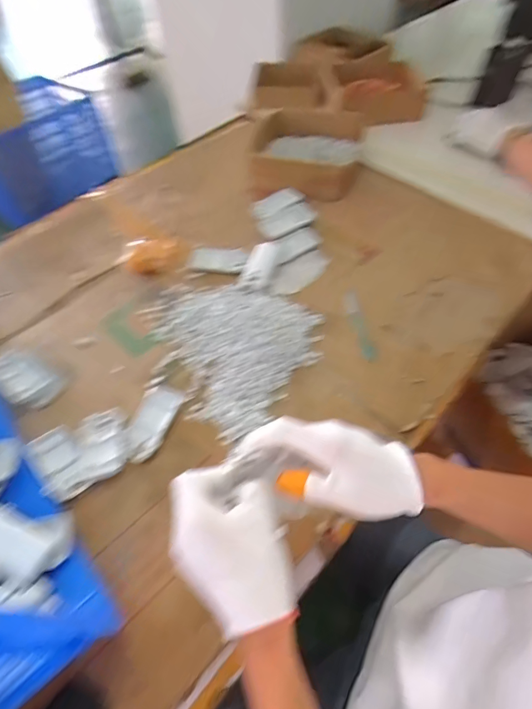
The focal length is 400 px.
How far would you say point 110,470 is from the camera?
459mm

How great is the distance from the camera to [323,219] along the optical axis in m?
0.705

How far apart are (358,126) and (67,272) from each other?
617 mm

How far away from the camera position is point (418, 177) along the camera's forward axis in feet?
2.445

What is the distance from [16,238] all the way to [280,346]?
1.803 ft

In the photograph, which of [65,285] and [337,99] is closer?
[65,285]

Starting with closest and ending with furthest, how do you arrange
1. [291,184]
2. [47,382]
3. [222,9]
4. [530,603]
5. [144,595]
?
[530,603], [144,595], [47,382], [291,184], [222,9]

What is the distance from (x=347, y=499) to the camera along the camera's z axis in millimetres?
310

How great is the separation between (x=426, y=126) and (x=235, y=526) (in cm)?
87.2

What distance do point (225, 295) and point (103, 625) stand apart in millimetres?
428

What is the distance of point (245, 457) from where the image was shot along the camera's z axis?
13.05 inches

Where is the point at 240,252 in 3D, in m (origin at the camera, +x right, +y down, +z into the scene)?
(-0.041, -0.167, 0.648)

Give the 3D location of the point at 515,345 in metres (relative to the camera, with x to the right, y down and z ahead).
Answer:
(0.549, -0.020, 0.873)

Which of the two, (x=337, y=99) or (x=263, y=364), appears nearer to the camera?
(x=263, y=364)

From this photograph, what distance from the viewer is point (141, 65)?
7.549 feet

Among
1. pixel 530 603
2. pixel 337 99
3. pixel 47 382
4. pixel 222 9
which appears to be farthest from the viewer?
pixel 222 9

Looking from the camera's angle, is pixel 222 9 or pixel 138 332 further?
pixel 222 9

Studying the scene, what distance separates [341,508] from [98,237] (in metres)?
0.657

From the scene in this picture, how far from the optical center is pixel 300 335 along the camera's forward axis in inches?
22.24

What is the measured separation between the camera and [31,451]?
465 mm

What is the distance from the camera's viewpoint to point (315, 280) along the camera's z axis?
24.62 inches

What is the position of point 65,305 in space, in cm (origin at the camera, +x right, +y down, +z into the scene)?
(-31.0, -7.6, 61.4)

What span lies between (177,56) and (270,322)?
1395mm
